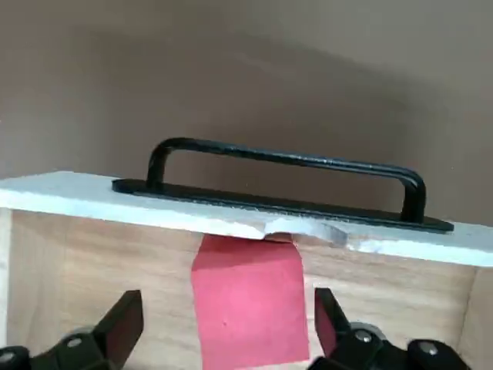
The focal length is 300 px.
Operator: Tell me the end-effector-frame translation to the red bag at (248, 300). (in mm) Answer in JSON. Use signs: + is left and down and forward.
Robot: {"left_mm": -9, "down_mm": 6, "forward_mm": 1}
